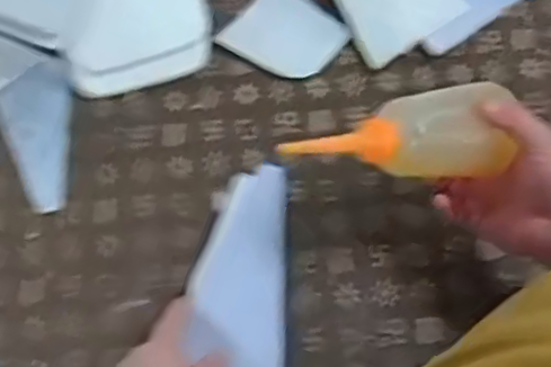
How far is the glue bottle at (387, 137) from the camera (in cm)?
50.7
